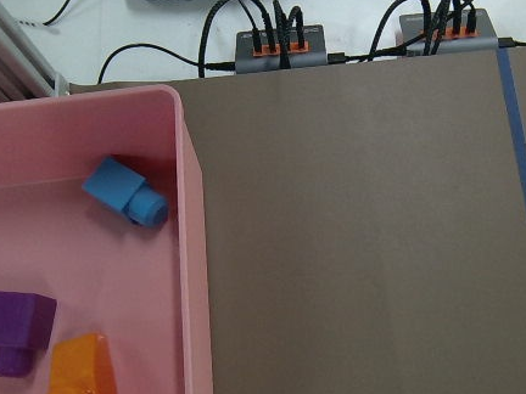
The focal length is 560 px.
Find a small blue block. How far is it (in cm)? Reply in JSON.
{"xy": [113, 185], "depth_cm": 41.9}
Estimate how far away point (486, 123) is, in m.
0.464
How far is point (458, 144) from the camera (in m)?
0.459
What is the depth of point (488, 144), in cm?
45.8
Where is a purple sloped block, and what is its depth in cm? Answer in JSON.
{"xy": [7, 320], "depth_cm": 38.8}
